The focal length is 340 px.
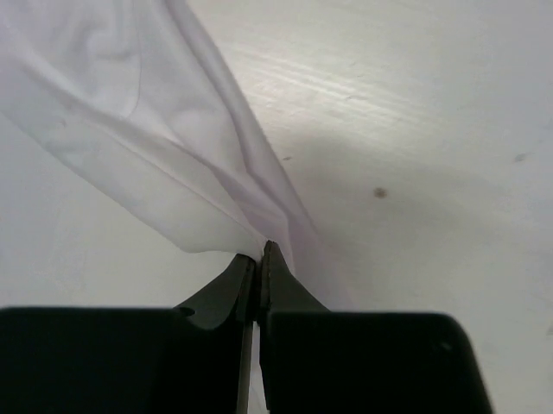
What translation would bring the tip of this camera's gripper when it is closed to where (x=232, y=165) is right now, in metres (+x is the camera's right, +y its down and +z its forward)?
(-0.018, -0.042, 0.032)

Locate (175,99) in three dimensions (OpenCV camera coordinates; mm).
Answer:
(-53, -60, 178)

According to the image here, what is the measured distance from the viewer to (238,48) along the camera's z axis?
187 millimetres

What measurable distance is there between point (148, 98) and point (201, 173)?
0.049m

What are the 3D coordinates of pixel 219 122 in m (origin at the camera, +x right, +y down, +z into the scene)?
(-0.030, -0.048, 0.181)

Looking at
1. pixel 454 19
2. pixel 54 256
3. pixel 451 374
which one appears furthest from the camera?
pixel 54 256

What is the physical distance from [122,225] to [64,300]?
0.244ft

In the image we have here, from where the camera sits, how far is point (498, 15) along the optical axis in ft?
0.553

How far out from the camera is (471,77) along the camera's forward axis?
176mm

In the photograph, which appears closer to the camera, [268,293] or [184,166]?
[268,293]

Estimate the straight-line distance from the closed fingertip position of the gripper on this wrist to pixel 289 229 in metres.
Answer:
0.051

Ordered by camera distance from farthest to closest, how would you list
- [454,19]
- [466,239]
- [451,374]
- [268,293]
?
[466,239] → [454,19] → [268,293] → [451,374]

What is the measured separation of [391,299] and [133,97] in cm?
18.8

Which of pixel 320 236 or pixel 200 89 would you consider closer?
pixel 200 89

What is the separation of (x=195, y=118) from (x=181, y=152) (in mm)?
19

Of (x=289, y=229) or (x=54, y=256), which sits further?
(x=54, y=256)

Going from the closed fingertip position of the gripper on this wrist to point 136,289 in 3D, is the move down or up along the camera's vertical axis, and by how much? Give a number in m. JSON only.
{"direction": "down", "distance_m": 0.035}

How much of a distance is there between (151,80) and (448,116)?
0.160 meters

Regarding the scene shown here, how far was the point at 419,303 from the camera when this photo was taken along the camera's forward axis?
20.4 cm

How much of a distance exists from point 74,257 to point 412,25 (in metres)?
0.248

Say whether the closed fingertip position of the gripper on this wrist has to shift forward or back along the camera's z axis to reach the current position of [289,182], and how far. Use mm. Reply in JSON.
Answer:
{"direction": "forward", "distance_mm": 48}

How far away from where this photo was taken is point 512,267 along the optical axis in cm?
19.3

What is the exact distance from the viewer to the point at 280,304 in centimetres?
8.0

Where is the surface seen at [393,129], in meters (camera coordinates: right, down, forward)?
(0.064, -0.045, 0.185)

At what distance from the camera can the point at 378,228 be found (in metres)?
0.197

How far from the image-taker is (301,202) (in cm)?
19.9

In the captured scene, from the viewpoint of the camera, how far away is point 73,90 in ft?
0.602
